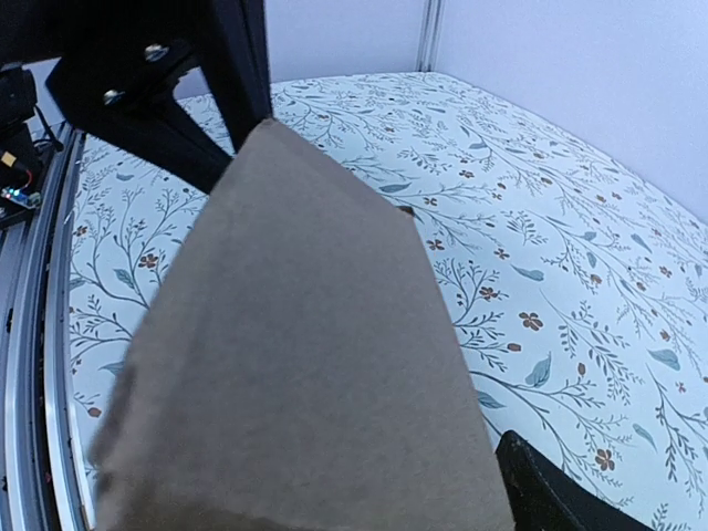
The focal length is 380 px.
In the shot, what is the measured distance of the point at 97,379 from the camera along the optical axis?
17.2 cm

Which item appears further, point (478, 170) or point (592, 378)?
point (478, 170)

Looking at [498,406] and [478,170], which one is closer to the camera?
[498,406]

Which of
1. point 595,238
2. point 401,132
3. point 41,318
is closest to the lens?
point 41,318

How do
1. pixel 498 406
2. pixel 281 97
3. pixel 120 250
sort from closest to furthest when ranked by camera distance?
pixel 498 406, pixel 120 250, pixel 281 97

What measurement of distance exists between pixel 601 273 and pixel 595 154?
1.087 feet

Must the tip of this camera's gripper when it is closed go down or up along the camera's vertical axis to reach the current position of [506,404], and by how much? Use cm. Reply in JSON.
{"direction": "down", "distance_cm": 2.5}

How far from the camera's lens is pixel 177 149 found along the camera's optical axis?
10.5cm

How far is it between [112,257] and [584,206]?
45.6cm

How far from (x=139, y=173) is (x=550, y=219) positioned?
0.416 metres

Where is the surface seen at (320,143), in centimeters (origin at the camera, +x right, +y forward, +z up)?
(-4.0, 40.8, 13.5)

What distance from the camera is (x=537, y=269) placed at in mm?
274

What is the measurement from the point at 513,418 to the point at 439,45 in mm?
805

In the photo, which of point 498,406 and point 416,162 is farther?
point 416,162

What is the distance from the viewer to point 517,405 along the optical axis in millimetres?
186

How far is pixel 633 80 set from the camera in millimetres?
421

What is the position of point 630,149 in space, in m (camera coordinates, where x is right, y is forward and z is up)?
(0.434, 0.469, 0.179)

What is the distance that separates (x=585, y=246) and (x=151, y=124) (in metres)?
0.346

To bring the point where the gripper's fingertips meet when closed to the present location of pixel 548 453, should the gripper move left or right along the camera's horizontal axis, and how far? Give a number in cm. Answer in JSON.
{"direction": "right", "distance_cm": 10.0}

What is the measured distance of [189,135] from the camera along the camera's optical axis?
4.39 inches

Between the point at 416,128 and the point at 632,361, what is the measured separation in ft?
1.225

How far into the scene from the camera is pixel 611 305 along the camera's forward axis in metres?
0.249

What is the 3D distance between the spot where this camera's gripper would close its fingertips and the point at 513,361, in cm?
14.9

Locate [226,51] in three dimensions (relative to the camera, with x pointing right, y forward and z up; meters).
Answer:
(-0.032, 0.081, 0.053)

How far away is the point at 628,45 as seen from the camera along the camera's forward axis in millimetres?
403

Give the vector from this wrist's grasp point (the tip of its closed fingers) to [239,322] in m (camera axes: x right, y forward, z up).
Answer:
(-0.017, -0.045, 0.045)

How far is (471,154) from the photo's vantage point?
42.4 centimetres
